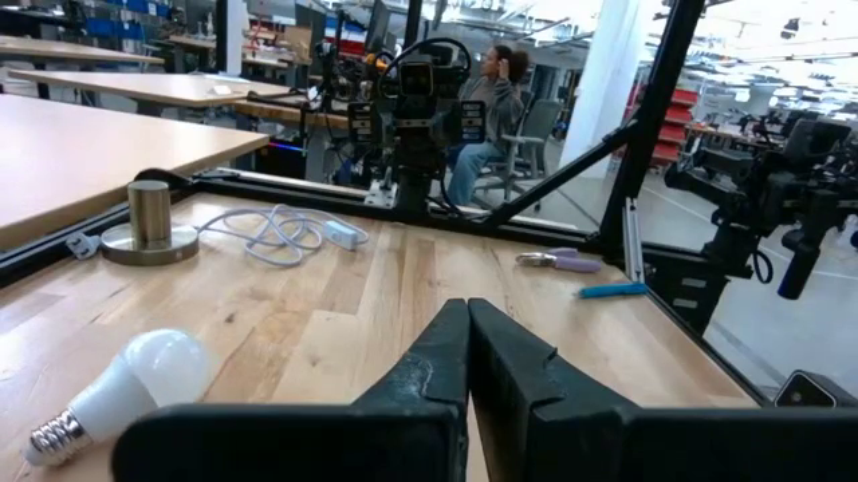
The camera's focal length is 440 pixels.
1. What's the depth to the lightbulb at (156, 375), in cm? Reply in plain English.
It's roughly 26.5 centimetres from the lens.
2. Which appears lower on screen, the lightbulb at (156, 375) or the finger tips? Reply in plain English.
In the image, the lightbulb at (156, 375) appears lower than the finger tips.
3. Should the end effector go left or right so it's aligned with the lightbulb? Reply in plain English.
Left, I think.
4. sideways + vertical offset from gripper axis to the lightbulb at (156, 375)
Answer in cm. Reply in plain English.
Move 18.1 centimetres to the left and 11.1 centimetres down.
